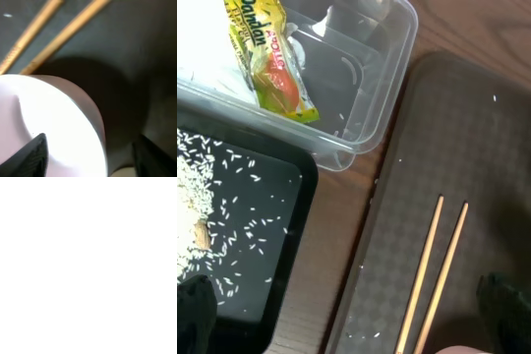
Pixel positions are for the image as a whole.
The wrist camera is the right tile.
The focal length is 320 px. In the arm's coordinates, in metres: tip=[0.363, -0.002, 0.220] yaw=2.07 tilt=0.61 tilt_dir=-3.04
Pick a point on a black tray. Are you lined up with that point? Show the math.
Black tray: pixel (293, 245)
Where the gripper would land if it went straight down: (283, 233)
Offset right in the image ≈ 0.009 m
Offset up in the image ≈ -0.011 m
Image right, in the arm's axes = (cos(yaw), sin(yaw)) = (cos(2.07), sin(2.07)) = (-0.479, 0.878)
Image up, in the arm's axes = (-sin(yaw), cos(yaw)) = (-0.878, -0.479)
Move = offset right * image right + offset up * image up = 0.009 * (-0.479, 0.878) + (-0.011) * (-0.878, -0.479) = (0.005, 0.013) m
Target = tip + move = (0.363, -0.002) + (0.005, 0.013) = (0.368, 0.011) m
Distance to move = sqrt(0.005^2 + 0.013^2) = 0.014 m
Lined up (within 0.02 m)? 0.014 < 0.02, so yes
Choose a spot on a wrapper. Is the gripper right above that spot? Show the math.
Wrapper: pixel (268, 64)
Where the gripper would land if it went straight down: (283, 233)
Offset right in the image ≈ -0.021 m
Offset up in the image ≈ 0.152 m
Image right, in the arm's axes = (cos(yaw), sin(yaw)) = (cos(2.07), sin(2.07)) = (-0.479, 0.878)
Image up, in the arm's axes = (-sin(yaw), cos(yaw)) = (-0.878, -0.479)
Move = offset right * image right + offset up * image up = -0.021 * (-0.479, 0.878) + 0.152 * (-0.878, -0.479) = (-0.123, -0.091) m
Target = tip + move = (0.363, -0.002) + (-0.123, -0.091) = (0.240, -0.093) m
Distance to move = sqrt((-0.123)^2 + (-0.091)^2) = 0.153 m
Lined up (within 0.02 m)? 0.153 >= 0.02, so no
